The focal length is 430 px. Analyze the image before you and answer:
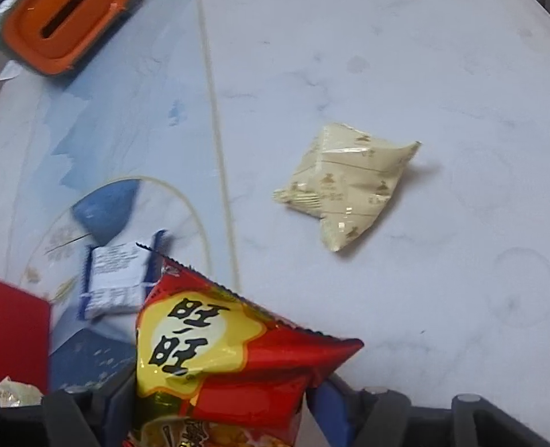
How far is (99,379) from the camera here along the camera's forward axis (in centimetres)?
29.4

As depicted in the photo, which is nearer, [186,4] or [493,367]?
[493,367]

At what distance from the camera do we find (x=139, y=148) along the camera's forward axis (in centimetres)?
39.5

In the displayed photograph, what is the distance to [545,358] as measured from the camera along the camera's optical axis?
18.6 centimetres

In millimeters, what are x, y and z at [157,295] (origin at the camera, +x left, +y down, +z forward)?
(40, 25, 141)

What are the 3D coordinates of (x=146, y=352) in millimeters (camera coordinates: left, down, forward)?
(39, 39, 122)

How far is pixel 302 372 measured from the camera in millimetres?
116

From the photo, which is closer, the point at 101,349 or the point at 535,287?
the point at 535,287

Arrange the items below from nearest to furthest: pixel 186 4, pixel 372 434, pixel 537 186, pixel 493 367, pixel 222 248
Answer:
pixel 372 434
pixel 493 367
pixel 537 186
pixel 222 248
pixel 186 4

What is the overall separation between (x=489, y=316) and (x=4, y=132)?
2.306 feet

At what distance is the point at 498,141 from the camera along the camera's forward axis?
0.250 metres

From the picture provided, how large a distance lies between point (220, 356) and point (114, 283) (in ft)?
0.717

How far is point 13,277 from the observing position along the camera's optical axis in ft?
1.314

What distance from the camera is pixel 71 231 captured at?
38.6cm

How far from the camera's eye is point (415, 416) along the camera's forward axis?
0.087 meters

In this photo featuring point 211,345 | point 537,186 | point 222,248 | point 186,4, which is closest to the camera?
point 211,345

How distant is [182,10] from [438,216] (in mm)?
423

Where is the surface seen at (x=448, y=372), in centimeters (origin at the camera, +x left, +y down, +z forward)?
(-9.5, 7.6, 20.5)

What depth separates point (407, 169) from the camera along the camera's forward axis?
26.8cm

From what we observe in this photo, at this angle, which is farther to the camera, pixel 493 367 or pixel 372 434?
pixel 493 367

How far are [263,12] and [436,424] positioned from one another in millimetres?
427

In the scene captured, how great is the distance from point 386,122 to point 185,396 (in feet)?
0.787

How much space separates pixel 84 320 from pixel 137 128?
201 millimetres
